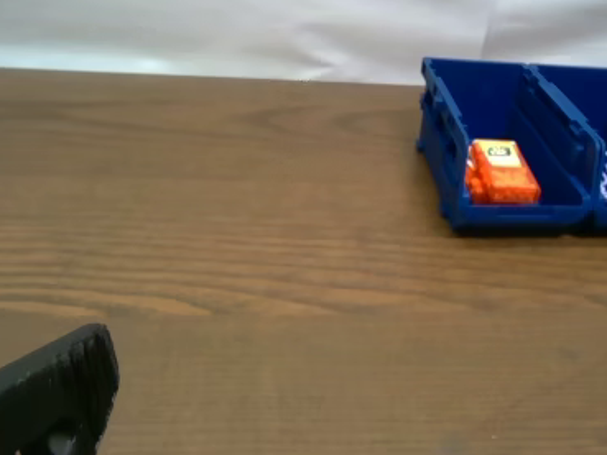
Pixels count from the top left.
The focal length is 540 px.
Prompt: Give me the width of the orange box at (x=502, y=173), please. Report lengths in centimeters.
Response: 4.2

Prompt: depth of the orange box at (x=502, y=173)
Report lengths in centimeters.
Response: 39.1

